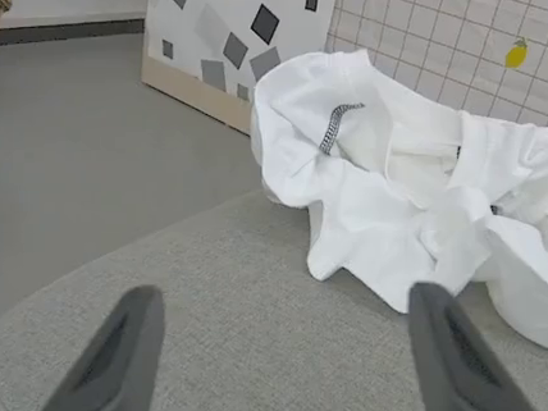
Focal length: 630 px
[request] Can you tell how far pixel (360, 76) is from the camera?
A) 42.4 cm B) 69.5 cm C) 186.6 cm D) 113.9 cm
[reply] A
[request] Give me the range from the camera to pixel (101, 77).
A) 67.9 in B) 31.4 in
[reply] A
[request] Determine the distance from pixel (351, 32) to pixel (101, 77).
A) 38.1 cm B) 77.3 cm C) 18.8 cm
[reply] B
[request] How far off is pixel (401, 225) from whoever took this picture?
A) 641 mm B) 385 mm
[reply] B
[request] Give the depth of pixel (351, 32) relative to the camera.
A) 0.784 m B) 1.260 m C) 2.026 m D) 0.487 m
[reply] B
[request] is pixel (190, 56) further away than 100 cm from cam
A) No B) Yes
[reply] B
